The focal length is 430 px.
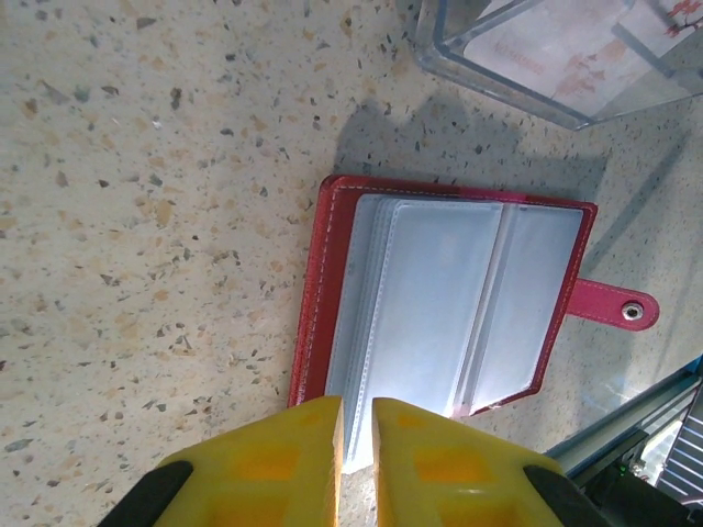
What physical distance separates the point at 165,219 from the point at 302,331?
4.8cm

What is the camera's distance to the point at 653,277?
1.045 ft

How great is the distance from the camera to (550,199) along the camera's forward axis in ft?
0.601

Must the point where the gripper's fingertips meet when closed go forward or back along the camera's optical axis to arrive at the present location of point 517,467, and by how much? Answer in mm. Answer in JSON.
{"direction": "back", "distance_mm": 32}

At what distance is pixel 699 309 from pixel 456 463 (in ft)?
1.681

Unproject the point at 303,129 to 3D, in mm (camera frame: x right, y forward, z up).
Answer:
(-12, 109, 34)

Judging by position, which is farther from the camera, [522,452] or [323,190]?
[323,190]

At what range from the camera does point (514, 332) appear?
0.634 ft

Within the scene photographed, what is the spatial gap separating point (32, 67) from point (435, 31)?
98 millimetres

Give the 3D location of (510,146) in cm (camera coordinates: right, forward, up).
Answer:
(6.1, 16.3, 4.5)

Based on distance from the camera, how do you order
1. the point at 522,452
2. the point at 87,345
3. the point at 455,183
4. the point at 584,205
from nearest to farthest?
the point at 522,452
the point at 87,345
the point at 455,183
the point at 584,205

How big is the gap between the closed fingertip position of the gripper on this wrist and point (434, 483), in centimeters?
3.7

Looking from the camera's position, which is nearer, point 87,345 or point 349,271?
point 87,345

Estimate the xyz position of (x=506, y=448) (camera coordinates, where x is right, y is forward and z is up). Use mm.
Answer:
(24, 67, -29)

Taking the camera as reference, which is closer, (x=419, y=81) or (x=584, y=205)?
(x=419, y=81)

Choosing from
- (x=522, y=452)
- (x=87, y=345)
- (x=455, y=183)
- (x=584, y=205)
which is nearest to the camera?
(x=522, y=452)

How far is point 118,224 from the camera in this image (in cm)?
9.0

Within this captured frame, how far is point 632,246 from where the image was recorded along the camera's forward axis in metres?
0.273

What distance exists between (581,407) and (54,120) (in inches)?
13.93

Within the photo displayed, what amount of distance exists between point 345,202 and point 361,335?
0.133ft

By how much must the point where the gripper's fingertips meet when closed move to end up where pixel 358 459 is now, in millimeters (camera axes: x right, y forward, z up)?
(1, 51, -32)

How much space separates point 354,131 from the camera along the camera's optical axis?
0.389 ft

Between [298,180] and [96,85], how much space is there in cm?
4.9

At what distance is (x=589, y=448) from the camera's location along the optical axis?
0.362 metres

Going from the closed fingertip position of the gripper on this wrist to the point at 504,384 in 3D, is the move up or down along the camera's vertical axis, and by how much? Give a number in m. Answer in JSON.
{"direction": "down", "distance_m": 0.024}

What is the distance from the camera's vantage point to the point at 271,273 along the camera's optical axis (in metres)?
0.117

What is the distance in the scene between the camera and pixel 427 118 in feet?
0.437
